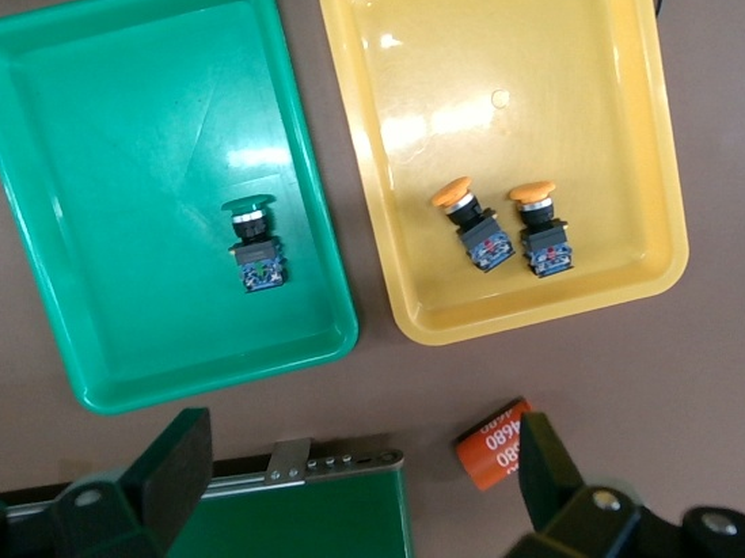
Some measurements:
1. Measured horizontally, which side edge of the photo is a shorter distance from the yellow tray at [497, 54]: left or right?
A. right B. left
A. right
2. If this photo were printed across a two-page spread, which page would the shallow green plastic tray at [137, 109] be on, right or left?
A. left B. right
A. left
